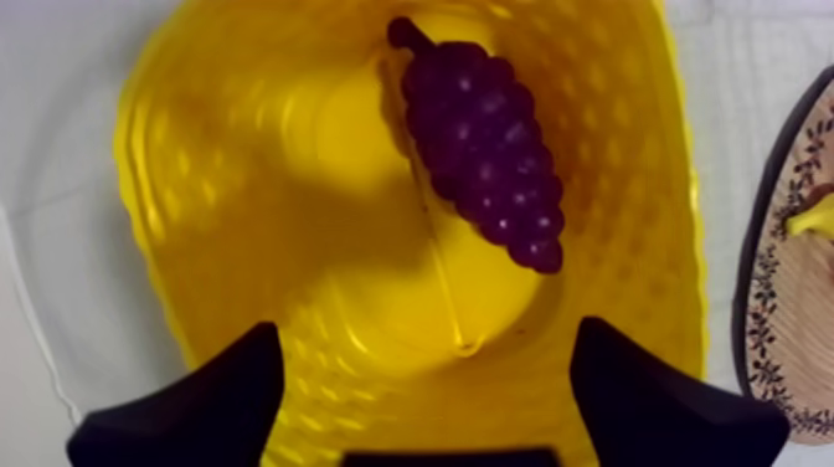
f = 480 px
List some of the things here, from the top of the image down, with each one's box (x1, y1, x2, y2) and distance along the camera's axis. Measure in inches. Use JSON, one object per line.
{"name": "yellow plastic basket", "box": [115, 0, 704, 466], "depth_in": 9.4}
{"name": "purple grape bunch", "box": [388, 17, 565, 273], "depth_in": 7.4}
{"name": "wooden oval tray", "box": [733, 68, 834, 445], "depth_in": 10.0}
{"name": "yellow banana", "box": [787, 193, 834, 240], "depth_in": 8.6}

